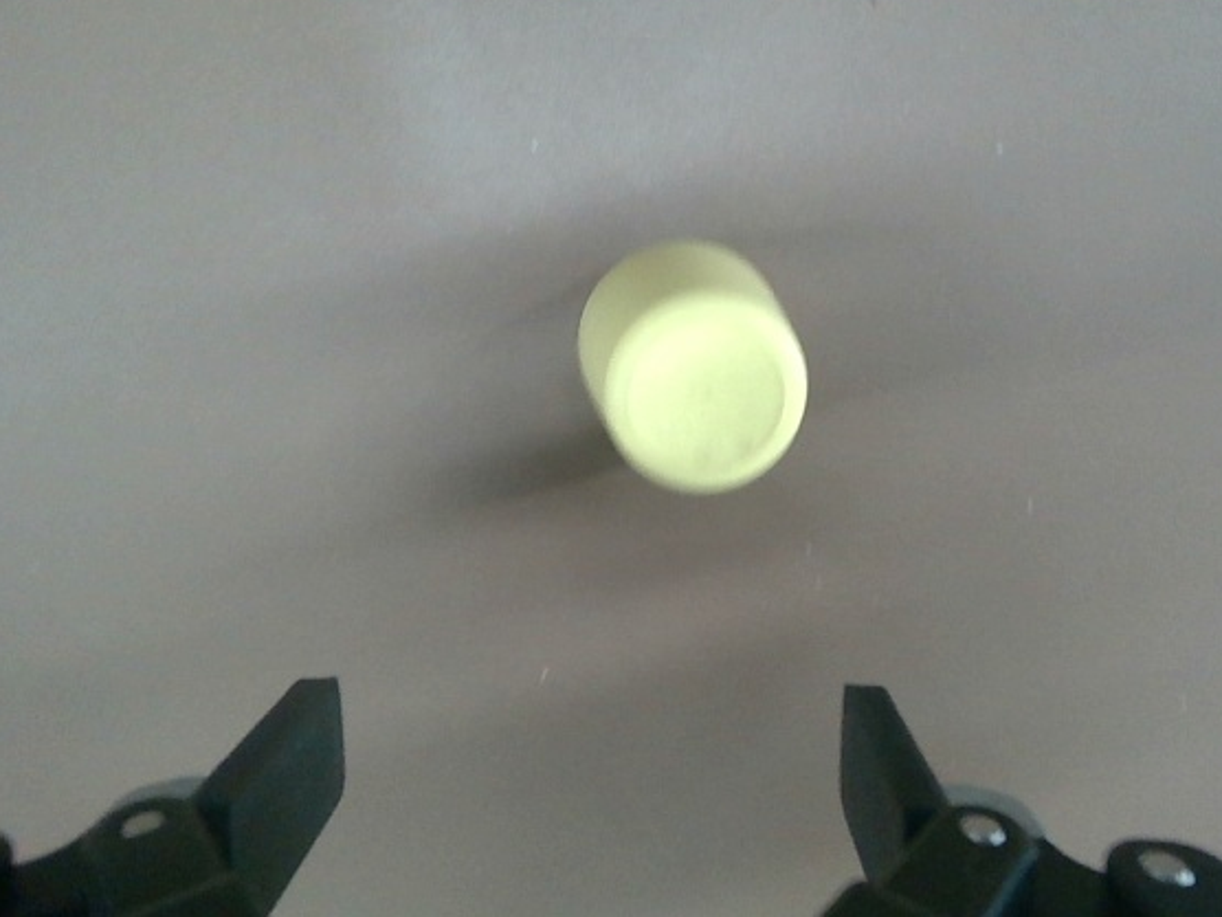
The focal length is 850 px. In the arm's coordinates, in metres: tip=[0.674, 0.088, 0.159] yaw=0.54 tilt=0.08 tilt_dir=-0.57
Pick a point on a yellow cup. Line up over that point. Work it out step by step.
Yellow cup: pixel (686, 344)
Going straight down, the gripper lands at: (607, 470)
Offset right in the picture: about 0.023 m
Offset up in the picture: about 0.060 m
Picture right, in the arm's axes = (cos(yaw), sin(yaw)) = (cos(0.54), sin(0.54)) = (0.858, 0.514)
Picture up, in the arm's axes = (-sin(yaw), cos(yaw)) = (-0.514, 0.858)
Move = offset right * picture right + offset up * picture up = 0.023 * (0.858, 0.514) + 0.060 * (-0.514, 0.858) = (-0.011, 0.063) m
New position = tip + move = (0.674, 0.088) + (-0.011, 0.063) = (0.663, 0.151) m
Distance to move = sqrt((-0.011)^2 + 0.063^2) = 0.064 m
Lined up before moving (within 0.02 m)? 0.064 >= 0.02, so no
